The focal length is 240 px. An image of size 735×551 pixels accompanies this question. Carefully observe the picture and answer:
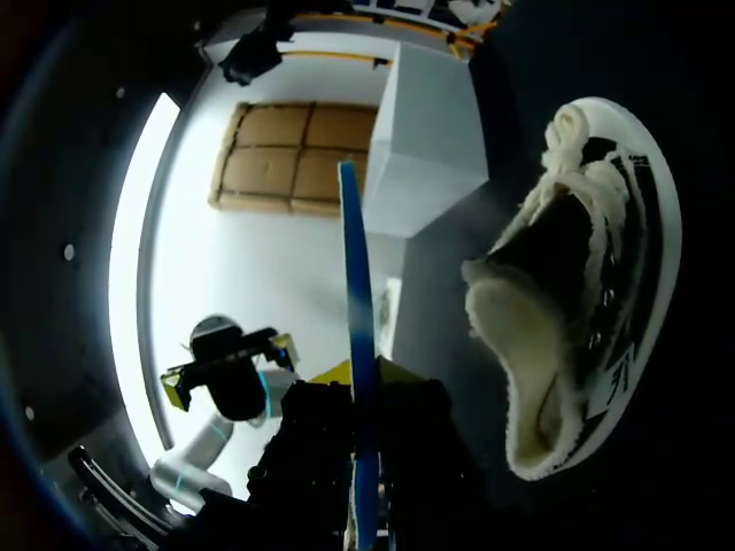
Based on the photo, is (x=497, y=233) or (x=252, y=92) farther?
(x=252, y=92)

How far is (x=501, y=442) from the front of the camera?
0.18 meters

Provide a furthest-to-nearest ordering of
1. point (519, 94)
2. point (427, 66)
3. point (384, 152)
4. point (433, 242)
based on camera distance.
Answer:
point (384, 152) → point (433, 242) → point (427, 66) → point (519, 94)

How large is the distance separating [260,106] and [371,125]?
0.84 m

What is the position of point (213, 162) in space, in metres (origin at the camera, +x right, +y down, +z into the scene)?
(-1.139, -0.802, 1.389)

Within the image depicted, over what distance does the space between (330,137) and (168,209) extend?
134.7cm

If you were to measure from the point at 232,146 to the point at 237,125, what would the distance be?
0.17 m

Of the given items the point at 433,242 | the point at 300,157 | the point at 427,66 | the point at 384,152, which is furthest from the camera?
the point at 300,157

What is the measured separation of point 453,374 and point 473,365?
59 millimetres

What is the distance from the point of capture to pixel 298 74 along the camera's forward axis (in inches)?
56.02

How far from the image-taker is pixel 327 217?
142.3cm

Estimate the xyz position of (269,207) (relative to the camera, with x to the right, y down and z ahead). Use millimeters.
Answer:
(-597, -389, 1348)

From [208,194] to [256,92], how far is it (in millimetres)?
954

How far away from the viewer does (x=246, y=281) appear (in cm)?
142.0

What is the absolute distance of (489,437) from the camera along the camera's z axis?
198mm

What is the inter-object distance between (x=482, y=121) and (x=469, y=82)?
0.348 ft

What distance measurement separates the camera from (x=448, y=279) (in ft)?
1.27

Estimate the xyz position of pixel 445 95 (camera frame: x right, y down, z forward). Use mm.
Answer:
(117, -269, 288)

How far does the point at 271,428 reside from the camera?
133.2 cm

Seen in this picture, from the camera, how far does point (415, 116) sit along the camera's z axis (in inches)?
10.79

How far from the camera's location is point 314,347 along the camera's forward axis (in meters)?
1.46
